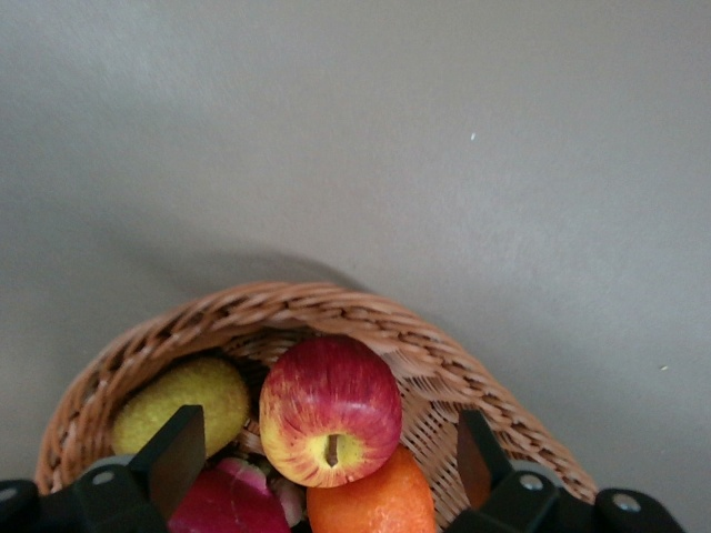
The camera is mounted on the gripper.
Exceeds 0.03 m in width: the apple @ (329, 399)? (Y/N) Y
How far is the basket from me, looking through this camera? Reply in plain English. Maybe 0.192 m.
